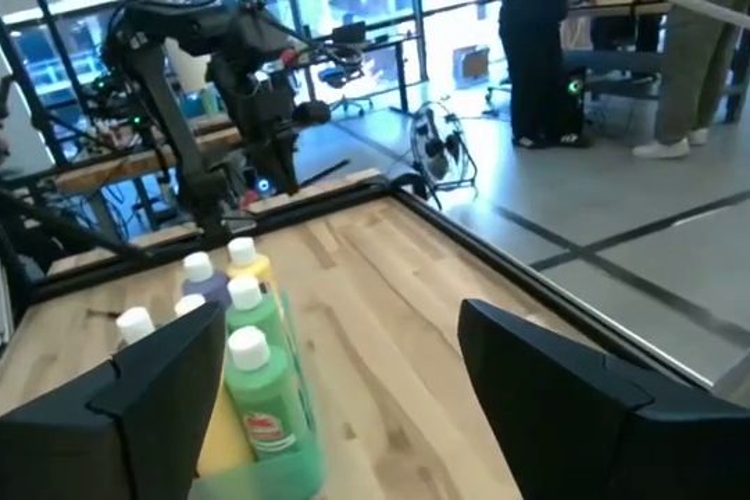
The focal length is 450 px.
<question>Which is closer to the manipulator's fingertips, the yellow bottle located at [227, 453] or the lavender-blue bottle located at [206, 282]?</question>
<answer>It's the yellow bottle.</answer>
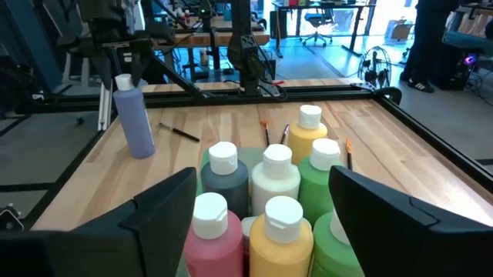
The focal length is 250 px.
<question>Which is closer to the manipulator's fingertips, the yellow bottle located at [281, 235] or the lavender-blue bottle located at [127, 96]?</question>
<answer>It's the yellow bottle.</answer>
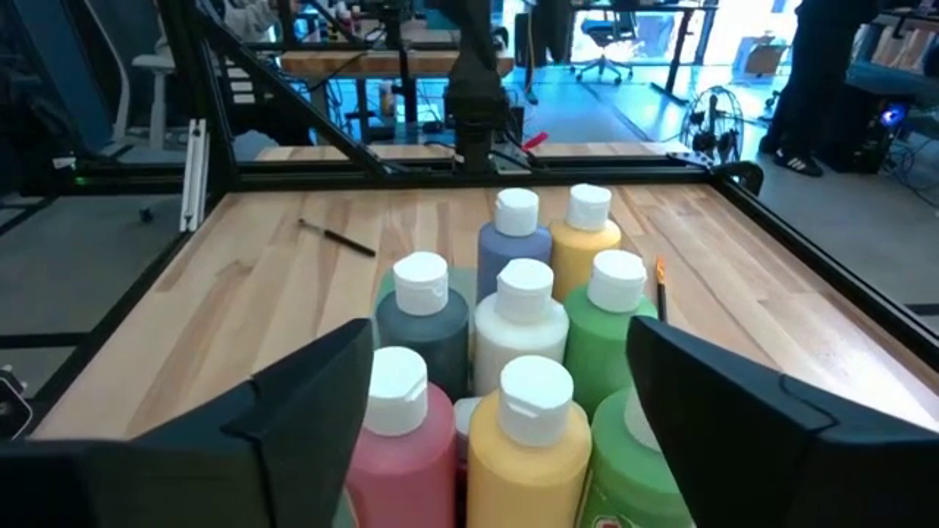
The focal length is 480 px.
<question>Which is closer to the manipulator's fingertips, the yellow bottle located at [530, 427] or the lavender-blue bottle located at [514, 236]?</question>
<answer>It's the yellow bottle.</answer>
